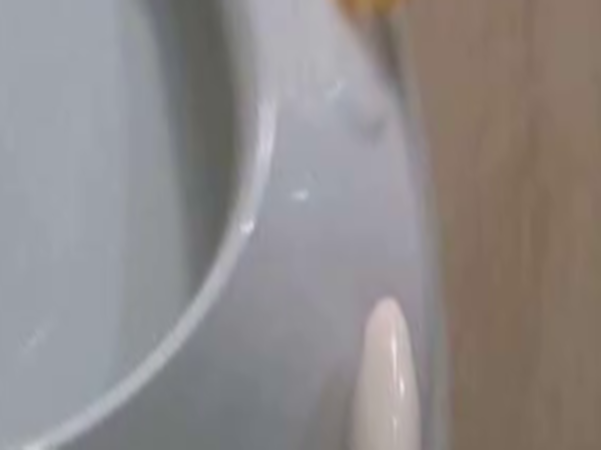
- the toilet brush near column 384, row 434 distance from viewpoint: 18.3 cm
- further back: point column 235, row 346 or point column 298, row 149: point column 298, row 149
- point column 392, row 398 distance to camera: 18.8 cm
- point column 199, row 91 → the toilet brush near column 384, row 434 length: 14.4 cm
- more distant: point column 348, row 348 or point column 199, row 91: point column 199, row 91
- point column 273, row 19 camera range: 25.5 cm
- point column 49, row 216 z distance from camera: 25.8 cm
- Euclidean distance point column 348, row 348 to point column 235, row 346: 4.7 cm
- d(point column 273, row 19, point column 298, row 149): 4.1 cm
